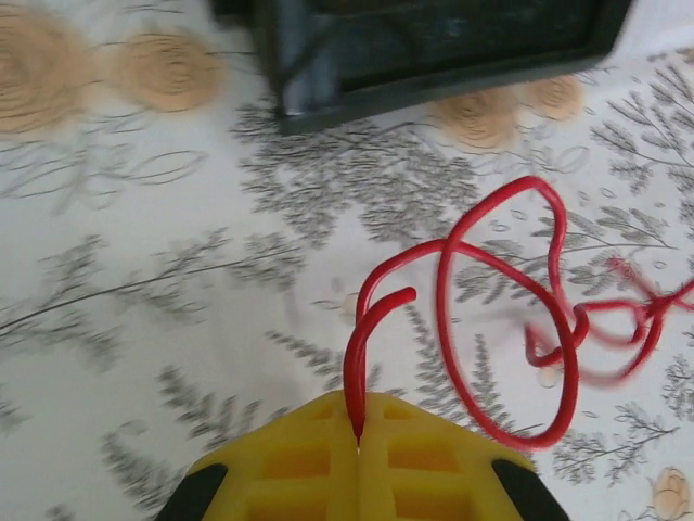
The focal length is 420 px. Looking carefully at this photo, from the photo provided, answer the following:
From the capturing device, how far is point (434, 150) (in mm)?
150

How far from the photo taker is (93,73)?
0.390ft

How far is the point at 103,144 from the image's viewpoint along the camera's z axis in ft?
0.381

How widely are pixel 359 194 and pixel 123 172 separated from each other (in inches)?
2.73

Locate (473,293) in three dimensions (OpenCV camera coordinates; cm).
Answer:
(4.2, 1.1, 14.3)

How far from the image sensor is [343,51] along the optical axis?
98 millimetres

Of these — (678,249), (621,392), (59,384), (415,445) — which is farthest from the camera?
(678,249)

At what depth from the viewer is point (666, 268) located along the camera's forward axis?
174 mm

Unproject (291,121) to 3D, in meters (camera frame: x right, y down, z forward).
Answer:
(-0.014, -0.034, 0.102)

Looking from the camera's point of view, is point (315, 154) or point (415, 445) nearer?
point (415, 445)

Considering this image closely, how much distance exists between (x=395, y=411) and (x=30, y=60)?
0.433 feet

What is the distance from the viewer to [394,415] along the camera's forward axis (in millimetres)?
80

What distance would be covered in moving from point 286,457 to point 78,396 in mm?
63

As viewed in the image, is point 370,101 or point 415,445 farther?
point 370,101

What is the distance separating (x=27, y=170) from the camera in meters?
0.109

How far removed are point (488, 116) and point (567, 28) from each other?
0.039 meters

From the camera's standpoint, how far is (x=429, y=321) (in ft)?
0.446

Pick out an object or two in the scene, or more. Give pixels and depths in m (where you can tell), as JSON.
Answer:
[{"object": "black bin", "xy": [434, 43], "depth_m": 0.110}, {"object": "red cables", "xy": [447, 326]}, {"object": "bench", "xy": [130, 271], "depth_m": 0.112}]
